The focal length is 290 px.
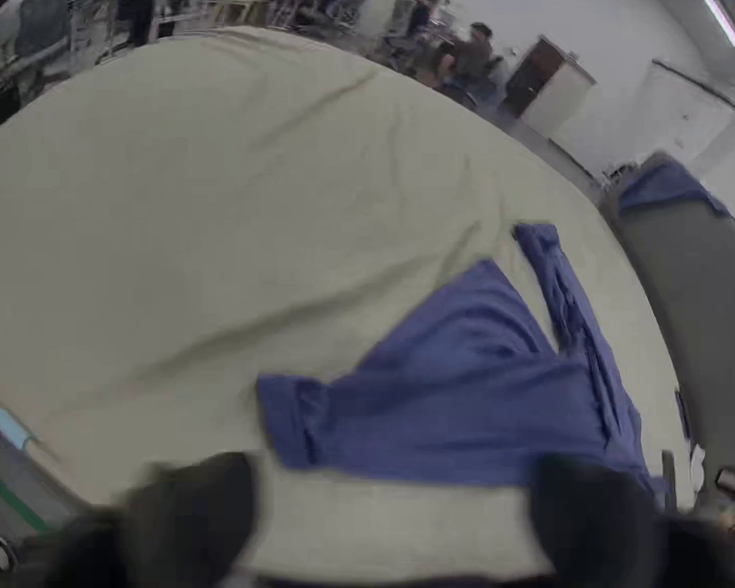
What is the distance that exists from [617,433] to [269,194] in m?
0.575

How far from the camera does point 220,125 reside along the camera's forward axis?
1.200 ft

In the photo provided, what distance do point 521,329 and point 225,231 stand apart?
360 mm

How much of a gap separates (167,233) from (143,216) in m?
0.043

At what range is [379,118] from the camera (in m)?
0.560

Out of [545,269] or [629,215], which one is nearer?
[545,269]

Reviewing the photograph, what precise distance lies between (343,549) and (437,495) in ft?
0.289

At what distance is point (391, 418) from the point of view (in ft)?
0.717

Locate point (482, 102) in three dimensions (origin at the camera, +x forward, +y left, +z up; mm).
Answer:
(4582, -2112, 3744)

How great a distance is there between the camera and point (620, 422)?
0.980 feet

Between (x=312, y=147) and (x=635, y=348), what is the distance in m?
0.807

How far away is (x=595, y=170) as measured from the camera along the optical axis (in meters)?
5.743

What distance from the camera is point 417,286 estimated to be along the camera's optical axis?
31.8cm

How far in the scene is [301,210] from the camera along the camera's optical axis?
0.319 metres

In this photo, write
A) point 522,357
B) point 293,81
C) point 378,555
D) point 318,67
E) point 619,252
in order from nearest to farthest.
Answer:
point 378,555 → point 522,357 → point 293,81 → point 318,67 → point 619,252

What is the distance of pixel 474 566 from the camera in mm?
162

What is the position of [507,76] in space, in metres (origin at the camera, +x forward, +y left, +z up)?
(4.667, -2.818, 4.714)

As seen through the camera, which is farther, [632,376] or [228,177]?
[632,376]

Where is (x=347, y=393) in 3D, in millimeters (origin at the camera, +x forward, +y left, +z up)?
(218, 16, -77)

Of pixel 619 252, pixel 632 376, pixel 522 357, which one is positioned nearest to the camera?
pixel 522 357

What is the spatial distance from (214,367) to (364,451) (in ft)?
0.423

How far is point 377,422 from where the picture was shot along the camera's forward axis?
0.697 ft

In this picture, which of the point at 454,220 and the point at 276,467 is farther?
the point at 454,220
